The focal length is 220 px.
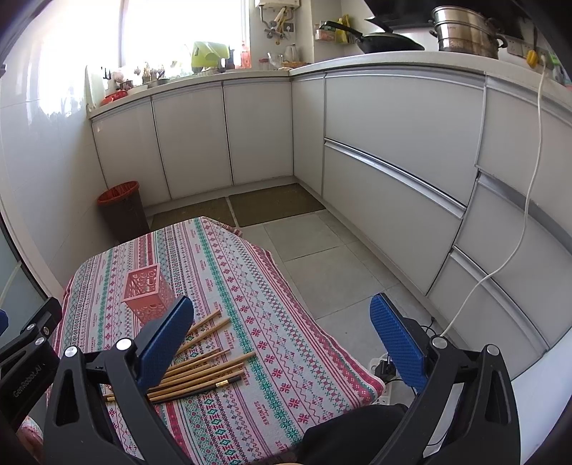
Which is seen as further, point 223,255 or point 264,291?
point 223,255

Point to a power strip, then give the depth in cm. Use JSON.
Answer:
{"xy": [385, 400], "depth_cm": 39.5}

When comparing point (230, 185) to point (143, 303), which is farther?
point (230, 185)

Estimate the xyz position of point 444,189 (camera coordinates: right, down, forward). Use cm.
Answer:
(41.8, -12.2, 44.7)

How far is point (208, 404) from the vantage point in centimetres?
24.5

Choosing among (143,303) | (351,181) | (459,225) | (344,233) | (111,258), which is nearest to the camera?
(143,303)

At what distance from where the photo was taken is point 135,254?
52.9 centimetres

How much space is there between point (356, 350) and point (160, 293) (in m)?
0.54

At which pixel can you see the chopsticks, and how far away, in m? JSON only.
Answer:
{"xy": [203, 365], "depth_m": 0.300}

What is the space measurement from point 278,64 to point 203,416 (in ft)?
5.86

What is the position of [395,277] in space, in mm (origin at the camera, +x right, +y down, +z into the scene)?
(445, 162, 775)

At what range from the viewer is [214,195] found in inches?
52.75

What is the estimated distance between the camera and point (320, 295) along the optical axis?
2.422 feet

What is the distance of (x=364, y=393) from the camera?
25.2 centimetres

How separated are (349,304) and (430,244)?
1.084 ft

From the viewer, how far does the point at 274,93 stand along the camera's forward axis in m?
1.08

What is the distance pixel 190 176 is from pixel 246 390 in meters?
1.21

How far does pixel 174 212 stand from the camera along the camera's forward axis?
1260mm

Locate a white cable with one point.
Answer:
(503, 265)

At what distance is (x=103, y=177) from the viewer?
3.138 ft
